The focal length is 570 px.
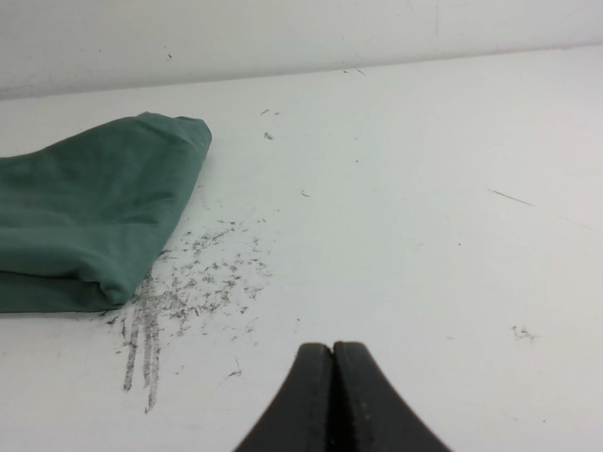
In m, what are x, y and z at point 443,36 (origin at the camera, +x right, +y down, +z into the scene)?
(0.183, -0.244, 0.735)

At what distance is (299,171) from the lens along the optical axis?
51.0 centimetres

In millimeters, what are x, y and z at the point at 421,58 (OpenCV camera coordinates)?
(158, -220, 751)

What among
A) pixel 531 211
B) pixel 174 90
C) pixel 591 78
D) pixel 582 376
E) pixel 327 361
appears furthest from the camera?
pixel 174 90

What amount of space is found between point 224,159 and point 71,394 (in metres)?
0.284

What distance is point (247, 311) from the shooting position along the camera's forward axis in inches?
14.01

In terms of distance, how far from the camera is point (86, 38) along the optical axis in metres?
0.746

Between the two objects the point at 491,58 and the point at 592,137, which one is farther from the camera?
the point at 491,58

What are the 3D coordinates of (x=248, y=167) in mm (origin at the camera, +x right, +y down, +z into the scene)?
(-49, -54, 528)

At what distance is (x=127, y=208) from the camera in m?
0.469

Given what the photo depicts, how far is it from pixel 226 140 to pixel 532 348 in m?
0.375

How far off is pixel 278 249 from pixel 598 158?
28.4cm

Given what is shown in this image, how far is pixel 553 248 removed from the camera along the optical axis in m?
0.380

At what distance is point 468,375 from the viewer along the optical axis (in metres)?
0.297

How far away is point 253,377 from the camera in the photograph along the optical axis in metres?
0.312

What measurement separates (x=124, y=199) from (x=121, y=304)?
0.419ft

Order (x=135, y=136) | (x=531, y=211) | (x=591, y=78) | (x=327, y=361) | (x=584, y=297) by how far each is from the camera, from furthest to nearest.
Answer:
1. (x=591, y=78)
2. (x=135, y=136)
3. (x=531, y=211)
4. (x=584, y=297)
5. (x=327, y=361)

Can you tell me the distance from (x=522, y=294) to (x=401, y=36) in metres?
0.487

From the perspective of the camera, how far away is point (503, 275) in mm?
355

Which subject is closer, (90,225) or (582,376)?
(582,376)

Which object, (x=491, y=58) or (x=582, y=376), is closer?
(x=582, y=376)

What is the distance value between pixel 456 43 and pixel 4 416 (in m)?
0.657

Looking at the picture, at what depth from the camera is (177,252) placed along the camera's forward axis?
0.420 metres
